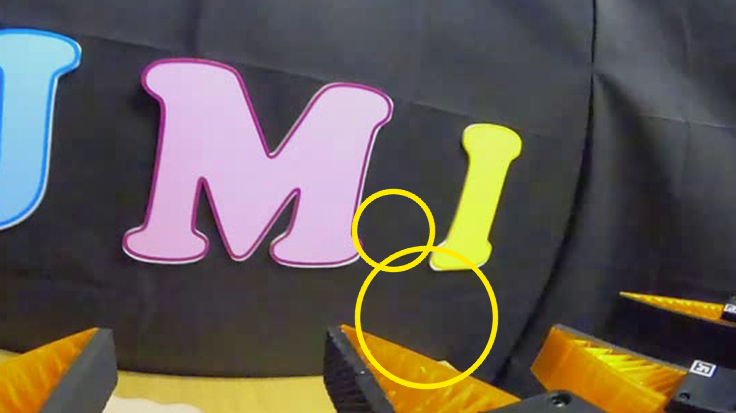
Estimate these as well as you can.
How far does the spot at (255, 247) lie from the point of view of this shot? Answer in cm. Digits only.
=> 56.7
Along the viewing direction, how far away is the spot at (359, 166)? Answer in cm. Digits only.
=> 59.2
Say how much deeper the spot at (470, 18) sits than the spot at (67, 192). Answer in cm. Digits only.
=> 18.7
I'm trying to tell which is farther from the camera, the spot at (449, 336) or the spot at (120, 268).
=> spot at (449, 336)
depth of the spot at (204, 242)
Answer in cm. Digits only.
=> 53.3
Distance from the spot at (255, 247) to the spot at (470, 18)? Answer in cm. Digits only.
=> 50.8
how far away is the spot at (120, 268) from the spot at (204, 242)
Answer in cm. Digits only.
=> 12.3
